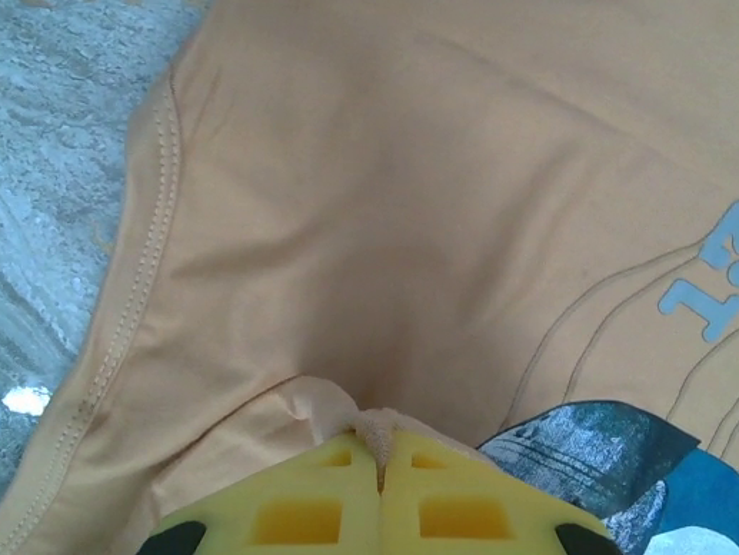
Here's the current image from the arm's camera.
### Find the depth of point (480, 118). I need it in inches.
around 6.4 in

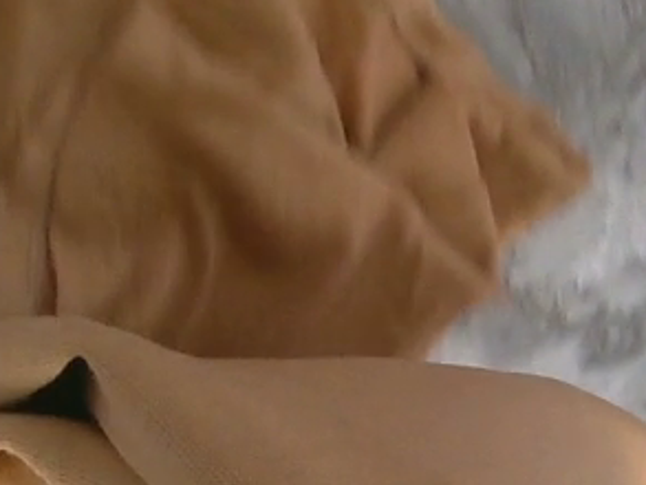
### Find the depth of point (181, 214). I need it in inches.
around 7.9 in

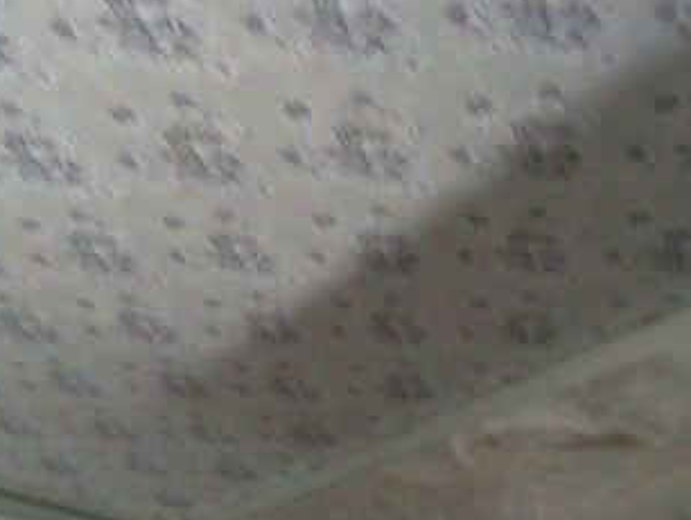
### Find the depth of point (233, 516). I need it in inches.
around 33.4 in

